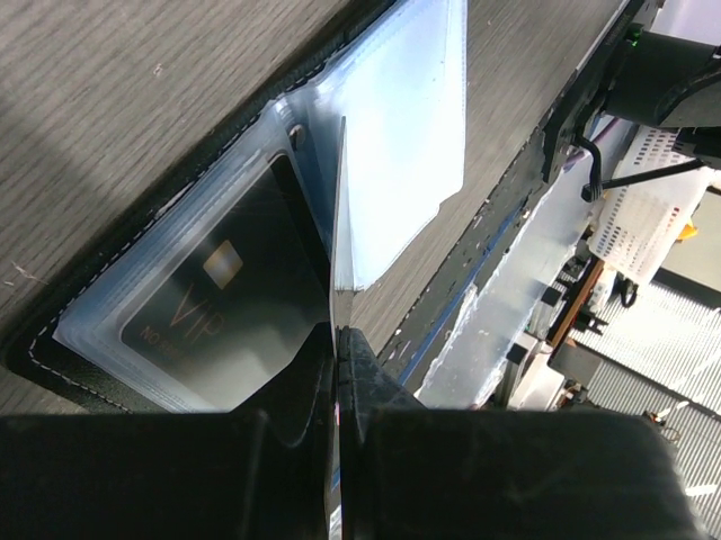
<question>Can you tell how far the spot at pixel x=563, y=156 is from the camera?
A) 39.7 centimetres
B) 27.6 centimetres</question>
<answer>A</answer>
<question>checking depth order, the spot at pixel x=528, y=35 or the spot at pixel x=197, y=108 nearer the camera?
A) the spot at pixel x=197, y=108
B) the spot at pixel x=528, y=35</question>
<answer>A</answer>
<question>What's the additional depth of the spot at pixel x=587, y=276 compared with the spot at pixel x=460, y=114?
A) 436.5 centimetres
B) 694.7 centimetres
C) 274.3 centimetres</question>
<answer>C</answer>
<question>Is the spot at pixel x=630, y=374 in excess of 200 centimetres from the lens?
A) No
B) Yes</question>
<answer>B</answer>
